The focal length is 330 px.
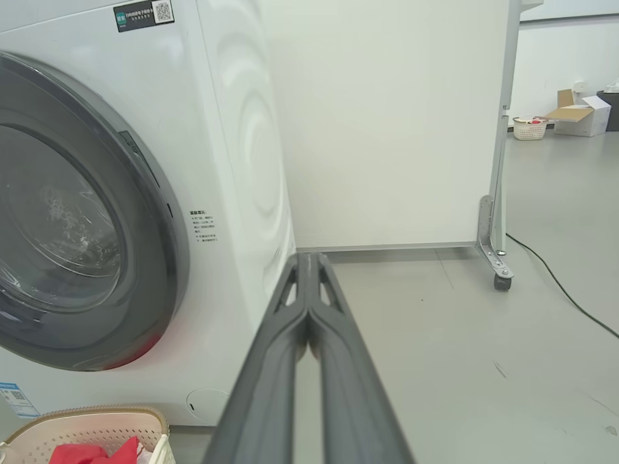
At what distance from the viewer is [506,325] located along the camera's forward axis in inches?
31.31

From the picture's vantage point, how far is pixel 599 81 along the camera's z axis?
2864 mm

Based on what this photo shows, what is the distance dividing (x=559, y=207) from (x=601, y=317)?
2.511 feet

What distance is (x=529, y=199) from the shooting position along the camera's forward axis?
5.001 ft

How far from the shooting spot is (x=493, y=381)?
2.135 ft

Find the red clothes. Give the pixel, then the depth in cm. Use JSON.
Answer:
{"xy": [93, 457], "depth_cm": 44.3}

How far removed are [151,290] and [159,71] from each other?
26.0 centimetres

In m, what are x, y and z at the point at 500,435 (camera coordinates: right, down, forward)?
(0.330, 0.351, 0.549)

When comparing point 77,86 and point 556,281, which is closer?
point 77,86

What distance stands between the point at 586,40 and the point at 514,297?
3.083 meters

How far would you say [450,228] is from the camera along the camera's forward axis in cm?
102.6

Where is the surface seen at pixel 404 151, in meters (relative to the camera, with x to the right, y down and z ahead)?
(0.256, -0.219, 0.938)

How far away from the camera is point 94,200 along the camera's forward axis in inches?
17.05

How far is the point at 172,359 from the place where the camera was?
1.691 ft

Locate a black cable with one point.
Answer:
[618,337]

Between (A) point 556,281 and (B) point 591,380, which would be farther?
(A) point 556,281

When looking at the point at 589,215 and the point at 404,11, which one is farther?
the point at 589,215

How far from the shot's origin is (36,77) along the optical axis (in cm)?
31.9

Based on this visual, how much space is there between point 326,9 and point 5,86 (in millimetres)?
710

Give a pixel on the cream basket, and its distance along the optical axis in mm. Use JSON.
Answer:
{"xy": [66, 425], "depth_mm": 499}

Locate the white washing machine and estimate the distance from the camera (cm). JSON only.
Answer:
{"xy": [227, 125], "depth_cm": 42.9}
